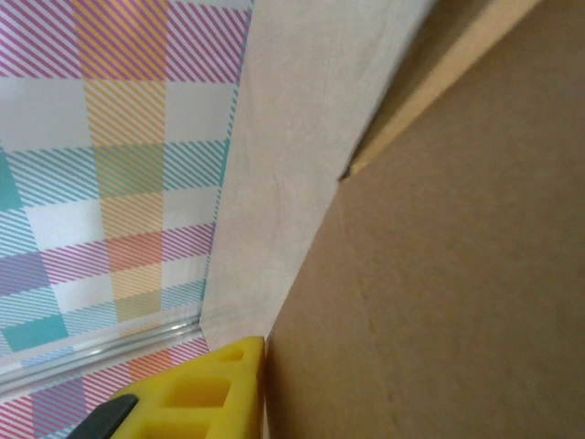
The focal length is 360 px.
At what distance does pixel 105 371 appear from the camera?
0.757 metres

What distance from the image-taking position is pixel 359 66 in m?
0.257

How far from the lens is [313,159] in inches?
12.86

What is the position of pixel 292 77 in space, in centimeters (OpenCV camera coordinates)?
(0.4, -13.3, 33.3)

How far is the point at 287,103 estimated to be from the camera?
13.68 inches

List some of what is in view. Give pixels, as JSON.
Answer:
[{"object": "paper box", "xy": [439, 275]}]

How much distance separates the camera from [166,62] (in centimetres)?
40.7

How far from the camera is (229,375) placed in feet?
0.231

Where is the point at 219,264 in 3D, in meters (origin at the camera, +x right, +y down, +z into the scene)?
(-0.117, 0.075, 0.612)

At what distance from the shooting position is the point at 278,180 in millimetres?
390

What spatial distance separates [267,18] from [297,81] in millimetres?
82

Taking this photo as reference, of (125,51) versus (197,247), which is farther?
(197,247)

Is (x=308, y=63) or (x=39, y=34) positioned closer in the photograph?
(x=308, y=63)

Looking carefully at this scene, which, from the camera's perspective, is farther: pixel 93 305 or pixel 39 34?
pixel 93 305

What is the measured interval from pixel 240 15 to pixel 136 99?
15.5 centimetres

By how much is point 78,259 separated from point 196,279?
24.0 cm

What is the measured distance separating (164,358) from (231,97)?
61.4 cm

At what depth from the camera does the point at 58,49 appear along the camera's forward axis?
0.352m
